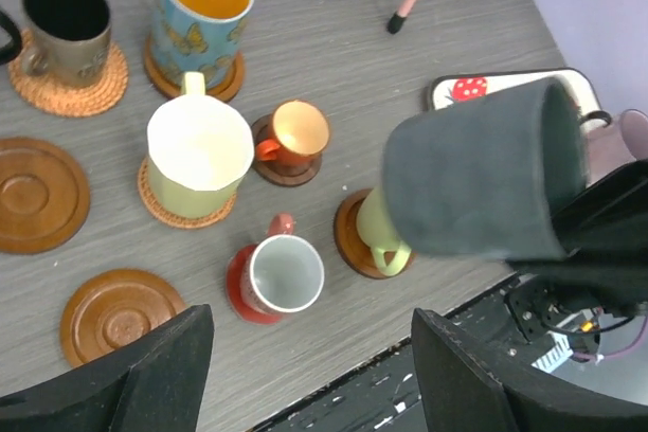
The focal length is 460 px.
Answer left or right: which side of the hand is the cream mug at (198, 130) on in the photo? Left
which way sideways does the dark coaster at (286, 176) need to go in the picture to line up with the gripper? Right
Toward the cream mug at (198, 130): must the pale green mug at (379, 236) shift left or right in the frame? Left
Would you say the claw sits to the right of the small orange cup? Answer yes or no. Yes
